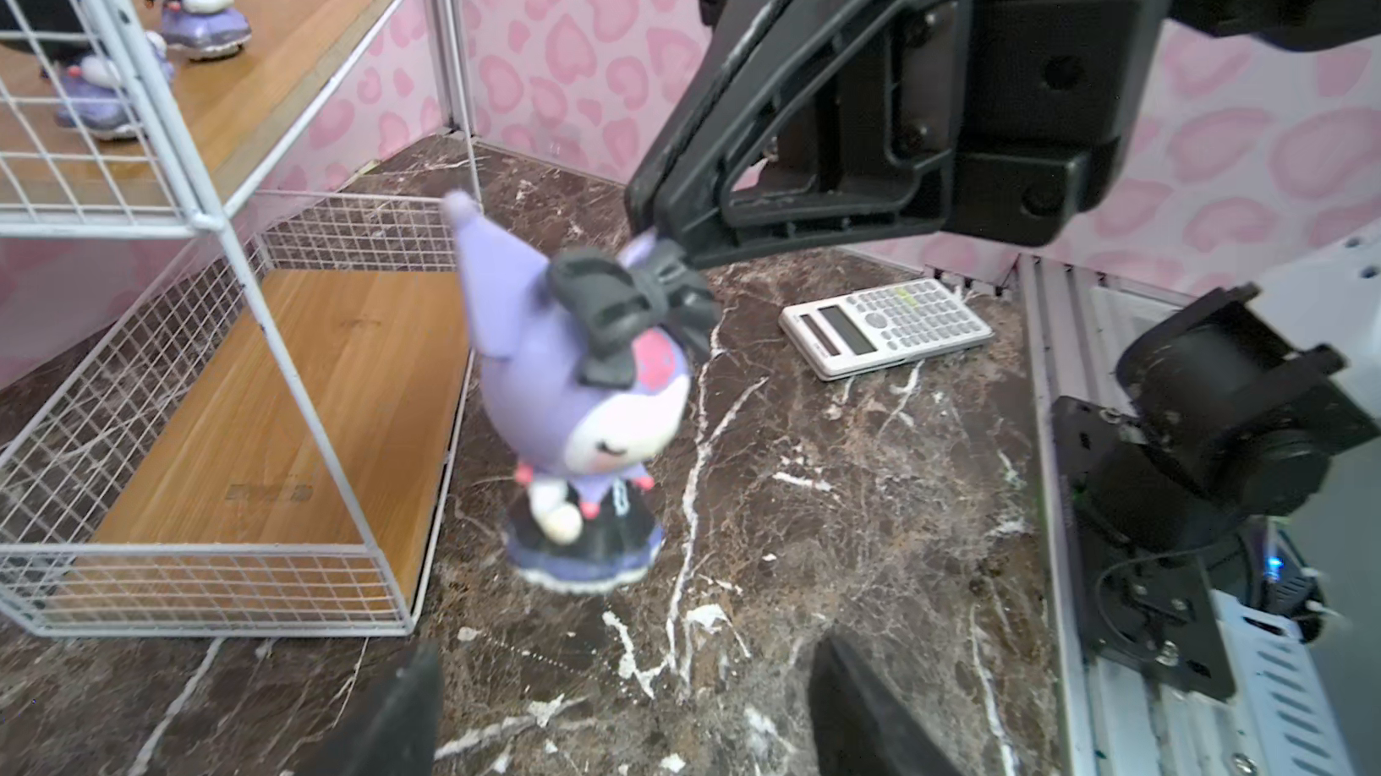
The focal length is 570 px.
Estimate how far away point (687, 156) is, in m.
0.106
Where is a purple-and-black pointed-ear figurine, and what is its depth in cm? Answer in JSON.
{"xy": [587, 323], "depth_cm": 8.0}
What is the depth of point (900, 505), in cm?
38.4
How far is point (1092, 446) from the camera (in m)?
0.410
